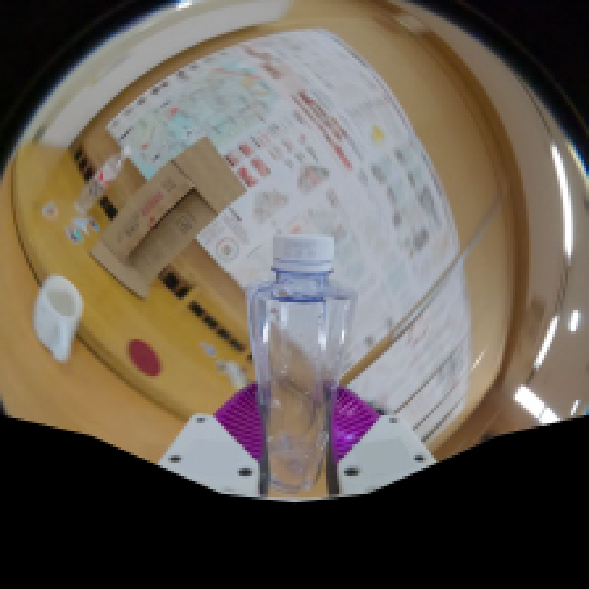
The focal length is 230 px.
Range to point column 203, row 135? (in centimetres) A rough figure will do. Number only. 62
Looking at this photo, is the brown cardboard box at pixel column 164, row 211 or point column 372, row 301 farther from where the picture was taken? point column 372, row 301
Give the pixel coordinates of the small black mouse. Can't see any small black mouse.
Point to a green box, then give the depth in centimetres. Not found.
